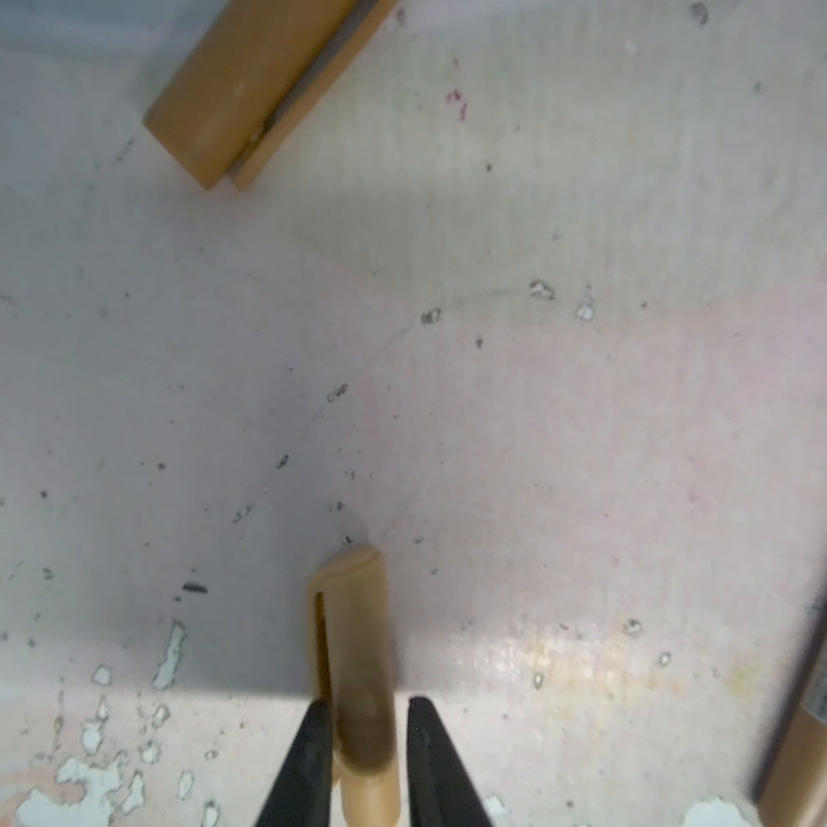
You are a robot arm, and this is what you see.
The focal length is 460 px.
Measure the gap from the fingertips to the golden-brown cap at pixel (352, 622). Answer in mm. roughly 19mm
